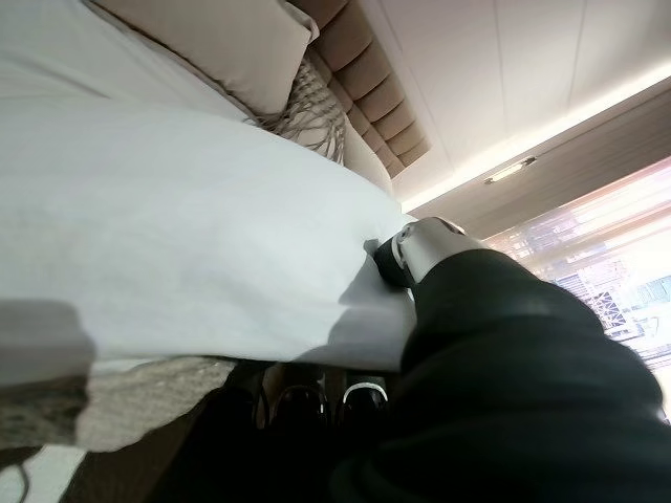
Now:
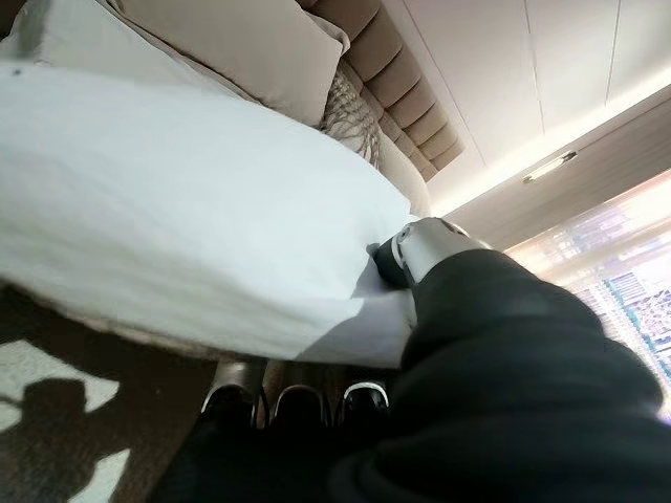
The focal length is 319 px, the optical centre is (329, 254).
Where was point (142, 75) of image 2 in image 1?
[80, 50]
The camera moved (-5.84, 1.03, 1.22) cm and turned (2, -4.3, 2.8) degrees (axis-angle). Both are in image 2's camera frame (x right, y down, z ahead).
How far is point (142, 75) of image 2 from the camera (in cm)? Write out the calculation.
Match in image 1: (80, 50)
Lens distortion: small
With the camera's turn undone = (80, 50) rotated by (-2, 4.3, -2.8) degrees = (112, 86)
Parallax in x = 112 − 142 = -30 px
Pixels from centre = 112 − 329 = -217 px
Depth = (focal length × move right − pixels from centre × move ahead) / parallax = (319 × (-5.84) − (-217) × 1.22) / (-30) = (-1862.96 − (-264.74)) / (-30) = -1598.22 / (-30) = 53.3 cm
